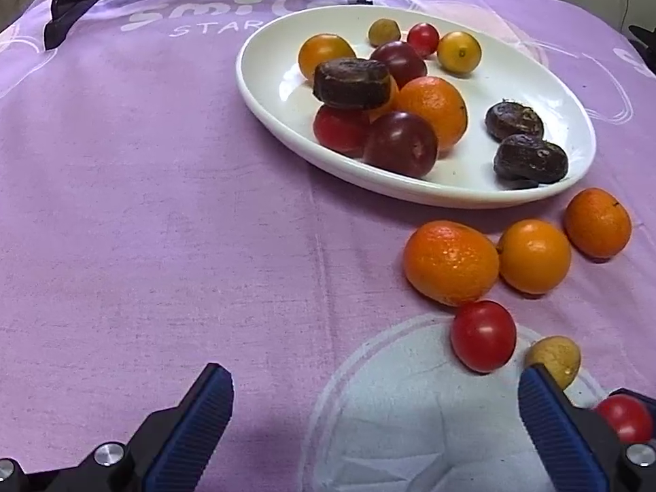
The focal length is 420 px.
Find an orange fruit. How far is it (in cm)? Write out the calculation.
Pixel: (450, 262)
Endpoints: (407, 243), (494, 282)
Span in pixels = √((494 − 407)² + (282 − 243)²) = 95 px
Physical span ≈ 4.2 cm
Distance = focal length × physical span / span in pixels = 420 × 4.2 / 95 = 18.6 cm
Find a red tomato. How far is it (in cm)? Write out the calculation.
Pixel: (484, 329)
Endpoints: (483, 301), (483, 373)
Span in pixels = 373 − 301 = 72 px
Physical span ≈ 3.1 cm
Distance = focal length × physical span / span in pixels = 420 × 3.1 / 72 = 18.1 cm
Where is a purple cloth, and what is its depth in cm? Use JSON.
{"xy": [88, 225], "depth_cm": 18.5}
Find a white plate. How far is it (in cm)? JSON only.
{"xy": [277, 94], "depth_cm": 26.0}
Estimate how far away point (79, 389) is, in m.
0.14
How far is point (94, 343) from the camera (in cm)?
15.2
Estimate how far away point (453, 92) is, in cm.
22.5
